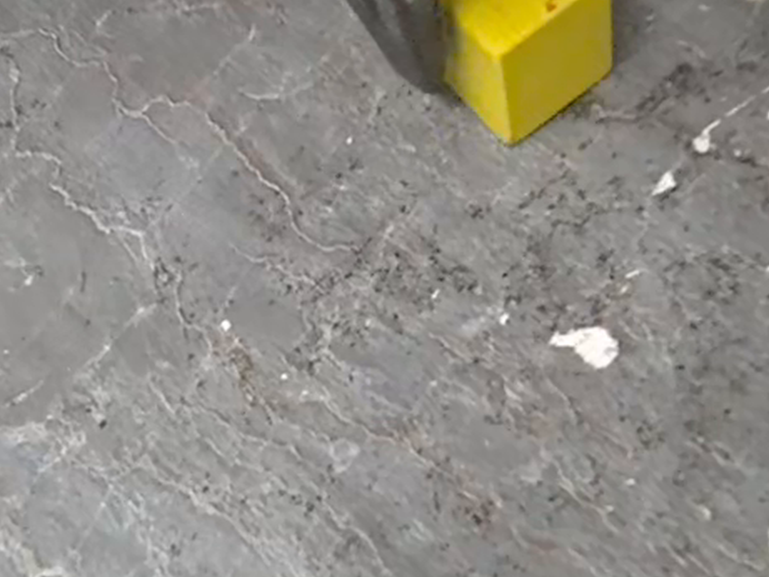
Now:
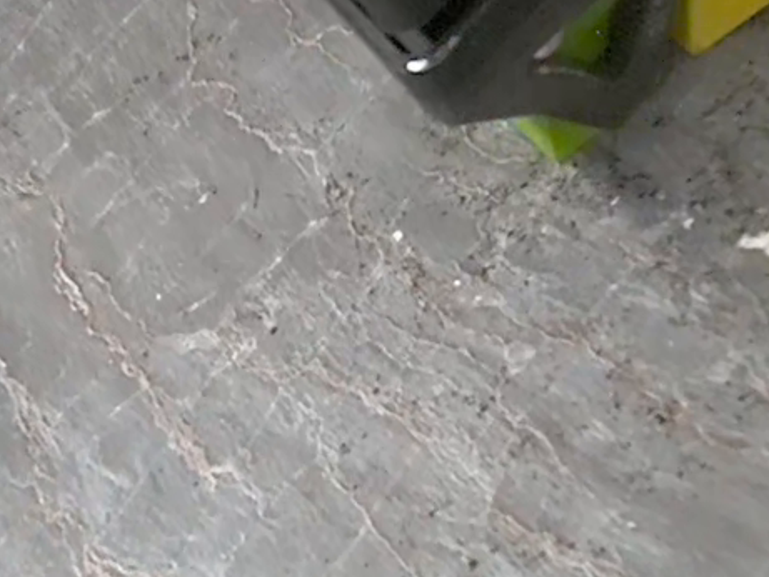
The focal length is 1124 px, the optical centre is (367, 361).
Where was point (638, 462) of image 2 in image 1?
[456, 564]
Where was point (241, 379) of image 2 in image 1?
[70, 475]
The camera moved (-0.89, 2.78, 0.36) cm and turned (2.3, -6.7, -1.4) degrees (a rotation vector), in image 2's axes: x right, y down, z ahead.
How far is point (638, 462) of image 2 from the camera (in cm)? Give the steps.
In image 1: (456, 564)
Lens distortion: small, but non-square pixels can throw off triangulation
Estimated depth ≈ 20.3 cm
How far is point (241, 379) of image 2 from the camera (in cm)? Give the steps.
In image 1: (70, 475)
Lens distortion: small, but non-square pixels can throw off triangulation
Estimated depth ≈ 23.9 cm
